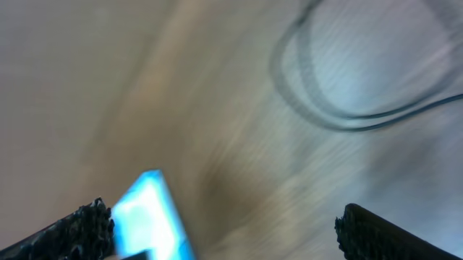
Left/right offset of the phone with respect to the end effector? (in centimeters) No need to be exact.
8 centimeters left
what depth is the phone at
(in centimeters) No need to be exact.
about 23 centimeters
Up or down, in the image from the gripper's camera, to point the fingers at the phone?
down
